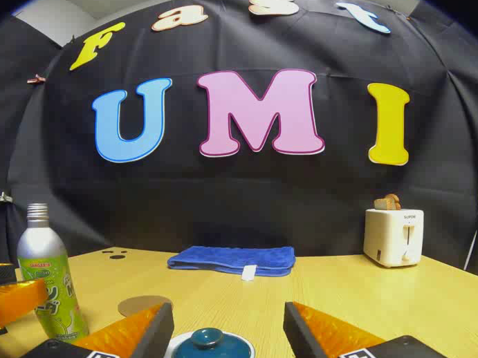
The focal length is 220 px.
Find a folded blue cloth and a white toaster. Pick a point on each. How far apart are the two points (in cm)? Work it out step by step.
Folded blue cloth: pixel (232, 259), depth ≈ 64.3 cm
White toaster: pixel (393, 236), depth ≈ 45.5 cm
Offset across the image ≈ 42.4 cm
Depth offset = 64.3 - 45.5 = 18.8 cm
Total distance = √(offset across the image² + depth offset²) = √(42.4² + 18.8²) = 46.4 cm
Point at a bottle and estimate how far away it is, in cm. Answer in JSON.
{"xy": [50, 274], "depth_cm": 16.9}
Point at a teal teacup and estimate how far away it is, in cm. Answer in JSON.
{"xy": [209, 357], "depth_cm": 13.8}
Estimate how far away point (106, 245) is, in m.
0.886
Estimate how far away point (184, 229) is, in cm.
78.8
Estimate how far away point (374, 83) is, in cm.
49.9
